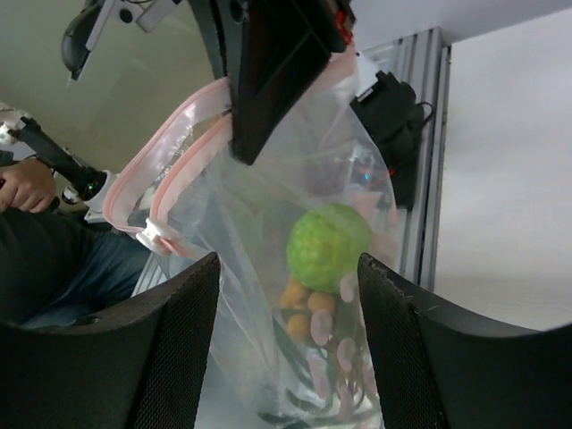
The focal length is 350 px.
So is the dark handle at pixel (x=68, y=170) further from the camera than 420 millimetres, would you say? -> yep
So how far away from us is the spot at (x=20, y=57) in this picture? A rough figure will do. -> Around 1465 millimetres.
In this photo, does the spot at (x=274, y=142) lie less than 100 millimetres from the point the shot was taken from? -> nope
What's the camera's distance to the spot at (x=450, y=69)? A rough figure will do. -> I'd estimate 596 millimetres.
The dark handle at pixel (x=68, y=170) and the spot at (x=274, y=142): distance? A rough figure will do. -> I'd say 799 millimetres.
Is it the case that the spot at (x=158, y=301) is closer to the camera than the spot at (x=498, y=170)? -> yep
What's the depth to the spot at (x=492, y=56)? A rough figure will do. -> That's 557 millimetres.
